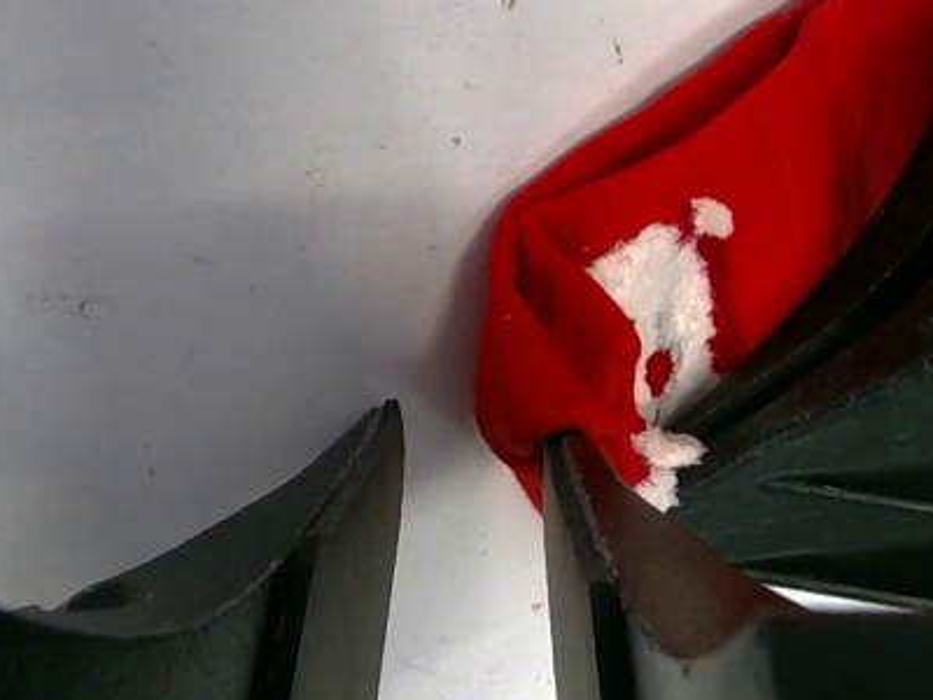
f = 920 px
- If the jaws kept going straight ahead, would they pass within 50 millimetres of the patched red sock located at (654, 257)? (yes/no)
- Yes.
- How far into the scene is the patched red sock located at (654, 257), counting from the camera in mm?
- About 164 millimetres.
